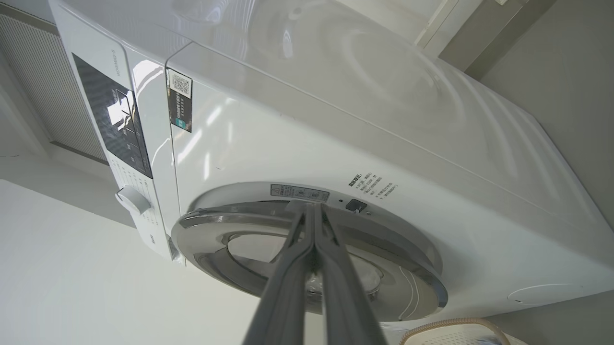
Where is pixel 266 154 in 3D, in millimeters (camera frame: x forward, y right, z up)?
(237, -38, 17)

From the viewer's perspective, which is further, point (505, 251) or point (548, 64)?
point (548, 64)

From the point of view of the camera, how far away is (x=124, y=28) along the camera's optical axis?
19.1cm

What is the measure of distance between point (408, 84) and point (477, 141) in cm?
11.5

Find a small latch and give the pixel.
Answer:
(355,205)

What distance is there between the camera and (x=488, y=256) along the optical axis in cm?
28.9

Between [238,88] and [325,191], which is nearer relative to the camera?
[238,88]

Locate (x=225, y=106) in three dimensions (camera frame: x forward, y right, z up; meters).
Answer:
(0.204, -0.068, 0.055)

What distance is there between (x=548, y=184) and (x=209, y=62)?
445 millimetres

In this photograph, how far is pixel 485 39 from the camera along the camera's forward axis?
79.7 centimetres

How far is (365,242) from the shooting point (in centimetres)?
22.0

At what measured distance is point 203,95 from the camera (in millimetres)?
200

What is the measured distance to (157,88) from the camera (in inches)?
8.11

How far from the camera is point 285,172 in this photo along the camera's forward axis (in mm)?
252

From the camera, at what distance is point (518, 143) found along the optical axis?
0.349 meters

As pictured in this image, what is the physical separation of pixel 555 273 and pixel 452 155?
0.721ft

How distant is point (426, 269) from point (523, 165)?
220 mm

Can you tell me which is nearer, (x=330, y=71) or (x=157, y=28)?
(x=157, y=28)
